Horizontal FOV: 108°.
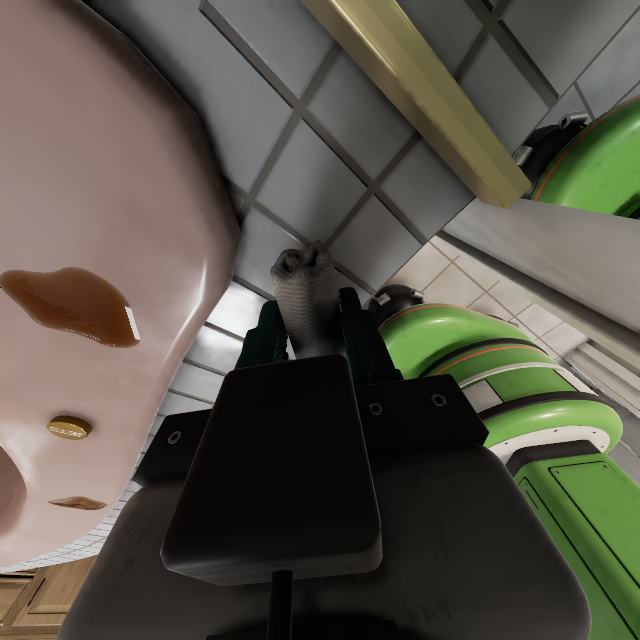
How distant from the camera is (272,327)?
126 mm

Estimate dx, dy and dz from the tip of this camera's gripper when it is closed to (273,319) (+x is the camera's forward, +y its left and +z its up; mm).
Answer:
(-25, 21, -6)

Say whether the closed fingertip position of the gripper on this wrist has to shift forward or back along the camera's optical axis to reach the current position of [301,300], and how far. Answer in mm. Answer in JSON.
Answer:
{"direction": "back", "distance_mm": 53}

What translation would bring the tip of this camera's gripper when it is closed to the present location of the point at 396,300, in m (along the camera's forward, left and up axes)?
(0.521, -0.232, 0.052)

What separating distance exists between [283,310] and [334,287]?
29mm

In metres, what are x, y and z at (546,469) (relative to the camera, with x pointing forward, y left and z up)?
(0.437, -0.432, -0.285)

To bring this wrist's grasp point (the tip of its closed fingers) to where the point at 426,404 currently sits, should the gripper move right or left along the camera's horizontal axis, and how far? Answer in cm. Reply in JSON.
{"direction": "right", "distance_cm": 3.5}

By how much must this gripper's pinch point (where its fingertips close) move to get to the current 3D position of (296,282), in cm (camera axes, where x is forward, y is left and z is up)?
(-5.7, 0.5, 1.0)

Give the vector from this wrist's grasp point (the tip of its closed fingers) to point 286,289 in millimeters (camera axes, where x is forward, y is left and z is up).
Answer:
(-53, 10, 8)

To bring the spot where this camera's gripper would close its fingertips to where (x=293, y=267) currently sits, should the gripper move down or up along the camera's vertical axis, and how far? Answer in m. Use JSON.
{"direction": "up", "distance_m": 0.020}

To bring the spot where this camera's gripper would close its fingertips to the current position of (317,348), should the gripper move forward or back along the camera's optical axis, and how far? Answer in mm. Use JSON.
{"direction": "back", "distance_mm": 37}

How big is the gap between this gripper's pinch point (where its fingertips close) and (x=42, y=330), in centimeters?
20.9

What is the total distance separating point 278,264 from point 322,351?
0.052 m

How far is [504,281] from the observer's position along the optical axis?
14.11 inches

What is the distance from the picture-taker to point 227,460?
39 mm

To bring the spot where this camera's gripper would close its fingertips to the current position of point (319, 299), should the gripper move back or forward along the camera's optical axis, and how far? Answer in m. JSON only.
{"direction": "back", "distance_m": 0.049}

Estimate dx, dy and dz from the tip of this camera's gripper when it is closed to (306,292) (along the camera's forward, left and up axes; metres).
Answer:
(-0.056, 0.001, 0.006)

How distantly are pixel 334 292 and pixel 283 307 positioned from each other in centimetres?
2.8

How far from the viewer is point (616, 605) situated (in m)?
0.322

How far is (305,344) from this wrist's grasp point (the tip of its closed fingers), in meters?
0.040
